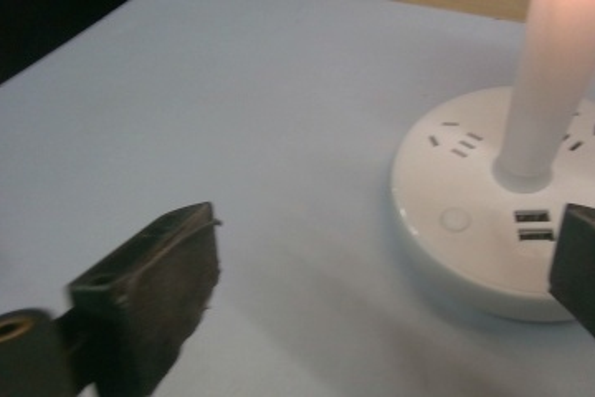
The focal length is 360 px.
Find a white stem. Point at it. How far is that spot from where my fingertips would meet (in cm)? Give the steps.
Where the fingertips would meet: pixel (374, 219), depth ≈ 11.2 cm
White stem: pixel (557, 75), depth ≈ 10.8 cm
Forward = object depth − fingertip depth = 10.8 − 11.2 = -0.4 cm
Right of the fingertips ≈ 5.5 cm
Down from the fingertips ≈ -4.4 cm
Straight-line distance = √(forward² + right² + down²) = √((-0.4)² + 5.5² + (-4.4)²) = 7.1 cm
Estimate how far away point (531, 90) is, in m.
0.118
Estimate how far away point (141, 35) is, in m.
0.367
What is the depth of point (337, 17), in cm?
31.8
